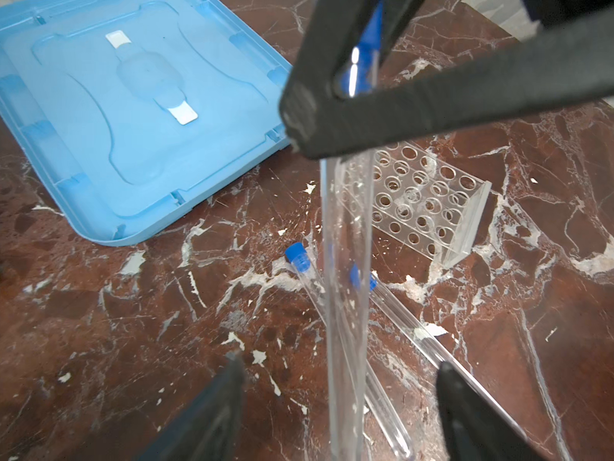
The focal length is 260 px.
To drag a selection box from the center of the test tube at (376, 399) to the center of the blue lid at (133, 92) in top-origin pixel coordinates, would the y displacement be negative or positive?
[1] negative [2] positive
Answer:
[1]
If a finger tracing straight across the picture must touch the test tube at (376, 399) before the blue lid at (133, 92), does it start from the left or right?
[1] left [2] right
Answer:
[2]
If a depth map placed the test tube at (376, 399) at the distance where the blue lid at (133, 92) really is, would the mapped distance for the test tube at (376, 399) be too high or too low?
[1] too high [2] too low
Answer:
[1]
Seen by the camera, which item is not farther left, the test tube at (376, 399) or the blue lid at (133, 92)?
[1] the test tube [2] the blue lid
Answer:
[1]
